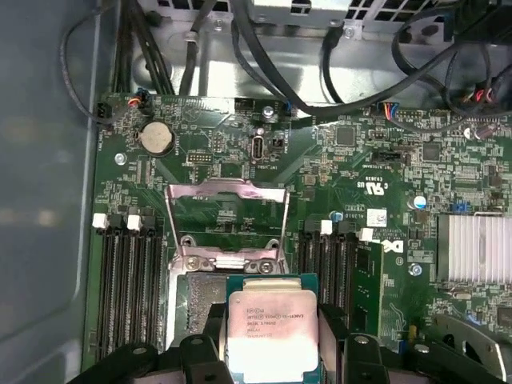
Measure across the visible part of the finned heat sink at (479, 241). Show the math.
True size: about 4.1 cm
Endpoints: (479, 216), (479, 281)
Size in the image = 281 - 216 = 65 px
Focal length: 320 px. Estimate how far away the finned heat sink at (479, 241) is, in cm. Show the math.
Distance = focal length * true size / size in the image = 320 * 4.1 / 65 = 20.2 cm
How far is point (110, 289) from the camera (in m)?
0.199
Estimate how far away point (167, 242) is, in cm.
20.4
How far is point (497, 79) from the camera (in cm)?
20.2
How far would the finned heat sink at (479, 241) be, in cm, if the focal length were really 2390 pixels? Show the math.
Distance = focal length * true size / size in the image = 2390 * 4.1 / 65 = 150.8 cm
